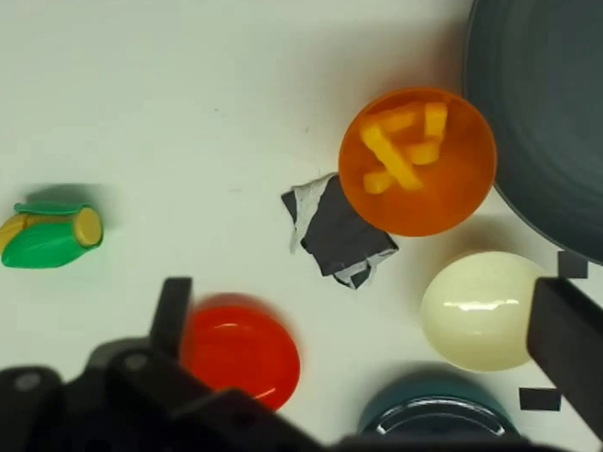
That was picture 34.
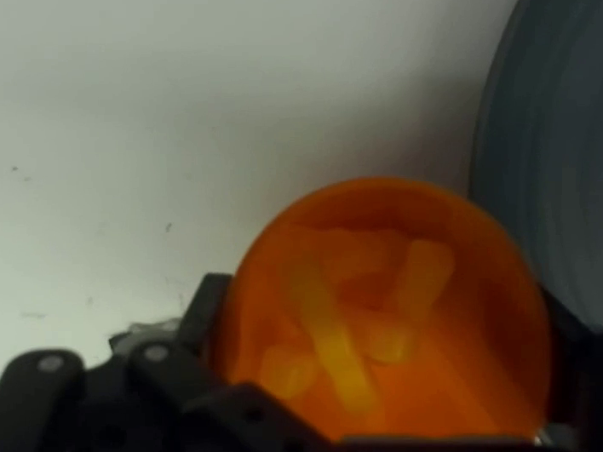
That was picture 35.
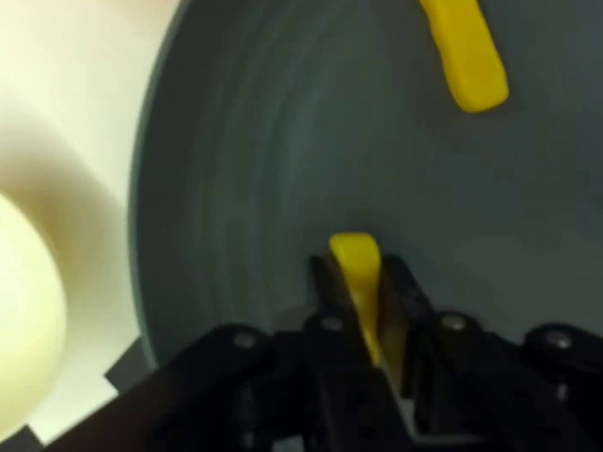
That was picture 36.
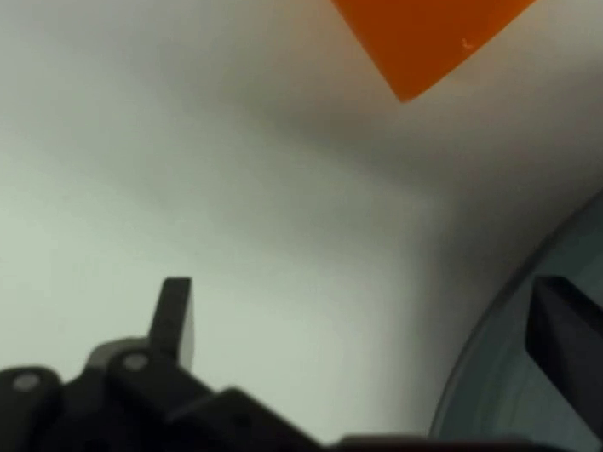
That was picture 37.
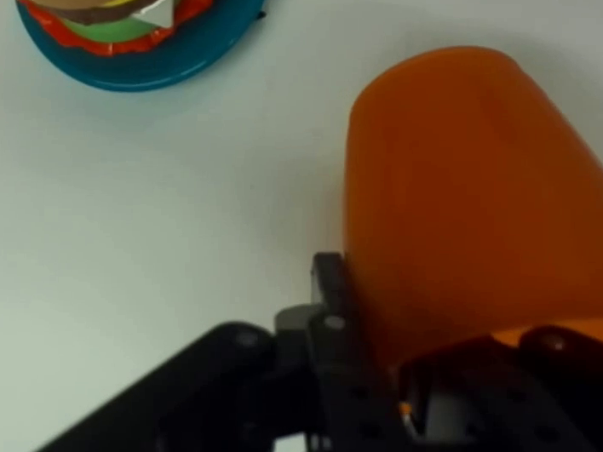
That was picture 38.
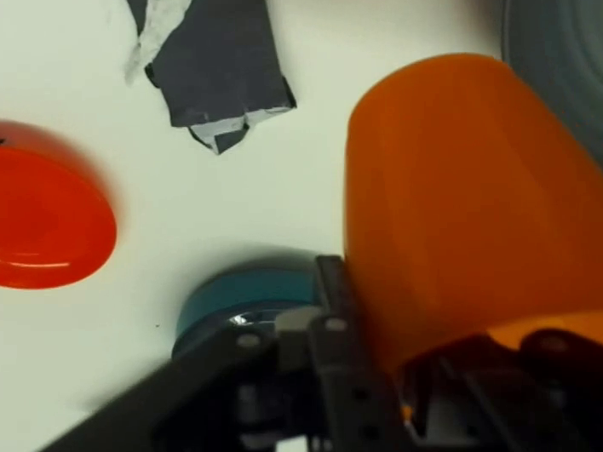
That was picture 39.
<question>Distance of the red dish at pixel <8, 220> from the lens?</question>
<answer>285 millimetres.</answer>
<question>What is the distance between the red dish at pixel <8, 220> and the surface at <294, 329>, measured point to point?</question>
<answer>205 millimetres.</answer>
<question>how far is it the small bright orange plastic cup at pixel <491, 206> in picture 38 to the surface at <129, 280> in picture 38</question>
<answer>133 millimetres.</answer>
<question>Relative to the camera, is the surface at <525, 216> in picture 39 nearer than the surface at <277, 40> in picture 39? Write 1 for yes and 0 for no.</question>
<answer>1</answer>
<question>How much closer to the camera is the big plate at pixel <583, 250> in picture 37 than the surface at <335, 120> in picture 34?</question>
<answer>206 millimetres.</answer>
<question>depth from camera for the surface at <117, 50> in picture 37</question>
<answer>190 millimetres.</answer>
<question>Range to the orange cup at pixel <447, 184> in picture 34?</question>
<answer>333 millimetres.</answer>
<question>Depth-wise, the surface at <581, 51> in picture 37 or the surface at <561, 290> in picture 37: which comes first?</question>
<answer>The surface at <561, 290> in picture 37.</answer>
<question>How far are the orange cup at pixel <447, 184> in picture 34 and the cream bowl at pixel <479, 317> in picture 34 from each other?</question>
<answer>142 millimetres.</answer>
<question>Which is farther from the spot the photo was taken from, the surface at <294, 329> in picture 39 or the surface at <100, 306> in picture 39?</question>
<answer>The surface at <100, 306> in picture 39.</answer>
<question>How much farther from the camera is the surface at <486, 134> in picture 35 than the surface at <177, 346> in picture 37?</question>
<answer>75 millimetres.</answer>
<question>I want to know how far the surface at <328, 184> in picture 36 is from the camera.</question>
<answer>190 millimetres.</answer>
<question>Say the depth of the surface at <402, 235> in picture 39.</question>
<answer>140 millimetres.</answer>
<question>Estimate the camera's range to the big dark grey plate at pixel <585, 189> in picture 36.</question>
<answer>193 millimetres.</answer>
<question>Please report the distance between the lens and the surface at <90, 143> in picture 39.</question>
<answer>266 millimetres.</answer>
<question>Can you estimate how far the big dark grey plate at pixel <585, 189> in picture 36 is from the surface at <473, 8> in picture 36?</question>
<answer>64 millimetres.</answer>
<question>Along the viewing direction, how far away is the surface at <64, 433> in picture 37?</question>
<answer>106 millimetres.</answer>
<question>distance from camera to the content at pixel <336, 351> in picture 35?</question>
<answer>144 millimetres.</answer>
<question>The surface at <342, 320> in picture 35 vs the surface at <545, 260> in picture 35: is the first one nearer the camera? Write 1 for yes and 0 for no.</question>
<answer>1</answer>
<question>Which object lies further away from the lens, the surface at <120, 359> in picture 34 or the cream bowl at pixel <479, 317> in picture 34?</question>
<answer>The cream bowl at pixel <479, 317> in picture 34.</answer>
